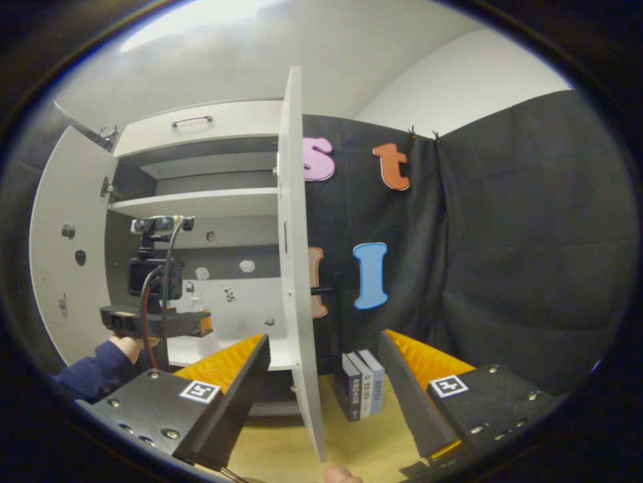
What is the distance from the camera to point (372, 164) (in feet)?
2.963

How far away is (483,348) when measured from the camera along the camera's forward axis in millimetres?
594

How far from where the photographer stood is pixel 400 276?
2.873ft

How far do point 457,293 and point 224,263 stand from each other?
3.182 feet

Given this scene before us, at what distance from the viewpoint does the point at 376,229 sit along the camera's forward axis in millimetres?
869

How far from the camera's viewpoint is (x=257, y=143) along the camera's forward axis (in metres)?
0.486

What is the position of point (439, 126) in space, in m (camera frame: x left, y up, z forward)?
(-0.725, 0.808, 0.989)

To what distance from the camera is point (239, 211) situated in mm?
611

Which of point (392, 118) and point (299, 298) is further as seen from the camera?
point (392, 118)

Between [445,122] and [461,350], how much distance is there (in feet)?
4.599

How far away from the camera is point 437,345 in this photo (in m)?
0.867

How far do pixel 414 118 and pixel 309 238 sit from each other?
1.286m

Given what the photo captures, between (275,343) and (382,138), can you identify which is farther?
(382,138)

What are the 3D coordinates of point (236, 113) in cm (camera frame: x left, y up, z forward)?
(22.0, 37.8, 42.8)

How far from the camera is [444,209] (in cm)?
91.7

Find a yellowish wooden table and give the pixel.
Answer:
(380, 439)

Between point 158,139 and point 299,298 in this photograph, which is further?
point 158,139

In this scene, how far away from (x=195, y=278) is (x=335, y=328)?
0.583 metres
